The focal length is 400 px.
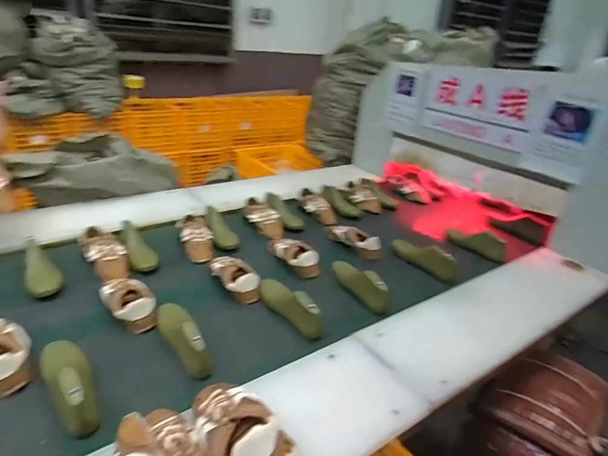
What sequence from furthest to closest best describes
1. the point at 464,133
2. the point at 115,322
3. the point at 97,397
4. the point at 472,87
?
the point at 464,133 → the point at 472,87 → the point at 115,322 → the point at 97,397

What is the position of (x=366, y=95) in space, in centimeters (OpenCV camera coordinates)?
(33.4, -70.5, 214.4)

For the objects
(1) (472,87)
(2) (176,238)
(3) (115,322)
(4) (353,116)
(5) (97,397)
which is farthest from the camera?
(4) (353,116)

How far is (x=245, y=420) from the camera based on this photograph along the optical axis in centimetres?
61.1

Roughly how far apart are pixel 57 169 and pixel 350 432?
4.477 feet

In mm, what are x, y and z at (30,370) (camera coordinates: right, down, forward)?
(-567, 295, 837)

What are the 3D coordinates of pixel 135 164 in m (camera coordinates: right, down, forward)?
(-0.683, -0.258, 1.634)

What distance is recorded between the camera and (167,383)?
84.7cm

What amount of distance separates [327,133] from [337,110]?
167mm

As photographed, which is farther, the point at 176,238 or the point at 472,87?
the point at 472,87

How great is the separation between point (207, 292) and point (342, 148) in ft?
4.793

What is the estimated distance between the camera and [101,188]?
1.603 m

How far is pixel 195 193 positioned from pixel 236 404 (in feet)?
4.102

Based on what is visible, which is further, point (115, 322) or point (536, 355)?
point (536, 355)

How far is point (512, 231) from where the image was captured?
6.190ft

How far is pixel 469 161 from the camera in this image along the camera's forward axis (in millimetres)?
1910

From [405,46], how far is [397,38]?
0.257 ft

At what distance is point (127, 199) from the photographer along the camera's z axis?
5.641 ft

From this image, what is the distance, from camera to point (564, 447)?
950mm

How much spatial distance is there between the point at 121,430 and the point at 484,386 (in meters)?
0.879

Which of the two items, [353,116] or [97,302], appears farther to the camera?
[353,116]

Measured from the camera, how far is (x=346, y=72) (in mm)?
2229

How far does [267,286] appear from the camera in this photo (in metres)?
1.129
